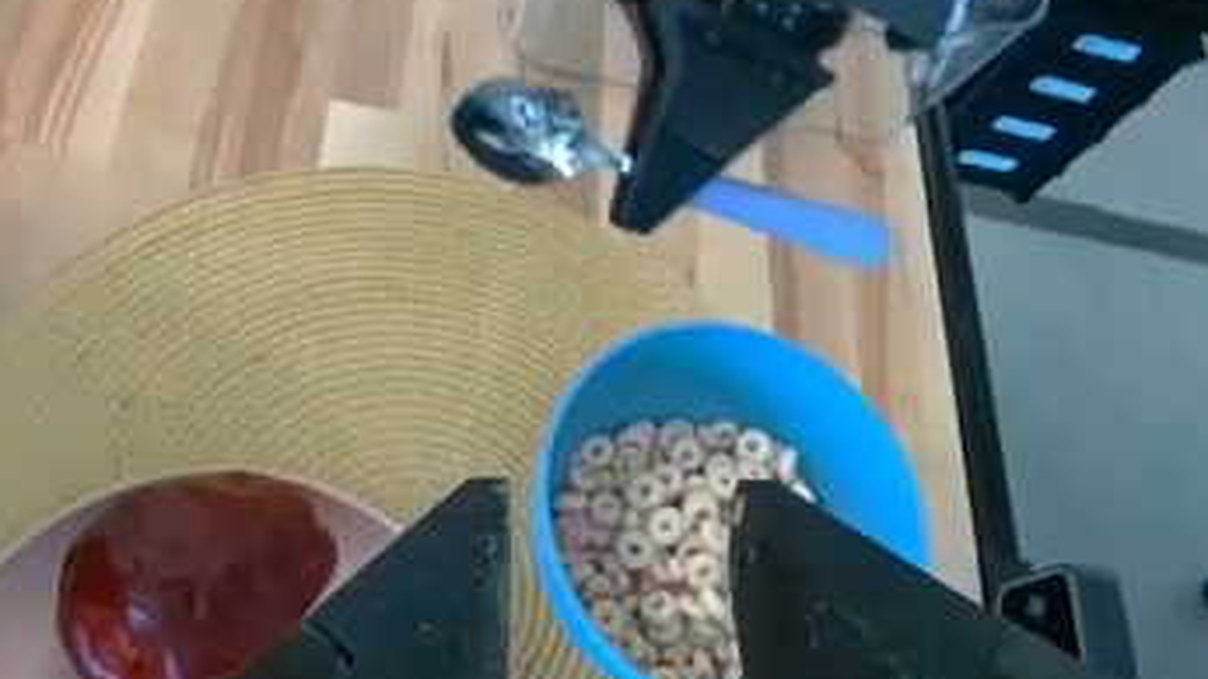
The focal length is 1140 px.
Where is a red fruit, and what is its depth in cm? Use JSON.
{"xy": [201, 565], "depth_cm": 34.3}
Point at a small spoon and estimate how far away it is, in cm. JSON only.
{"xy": [519, 120], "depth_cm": 36.8}
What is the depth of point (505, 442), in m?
0.475
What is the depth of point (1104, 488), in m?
1.704
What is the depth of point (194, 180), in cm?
49.6
